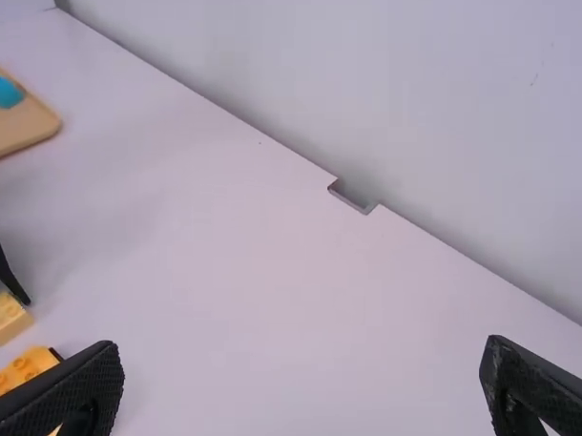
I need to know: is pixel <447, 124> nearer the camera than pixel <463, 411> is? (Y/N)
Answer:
N.
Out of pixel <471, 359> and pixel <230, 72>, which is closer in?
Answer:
pixel <471, 359>
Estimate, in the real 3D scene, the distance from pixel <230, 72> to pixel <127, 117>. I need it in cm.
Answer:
16.7
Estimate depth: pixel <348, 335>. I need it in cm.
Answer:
35.8
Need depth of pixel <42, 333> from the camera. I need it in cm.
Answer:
33.1
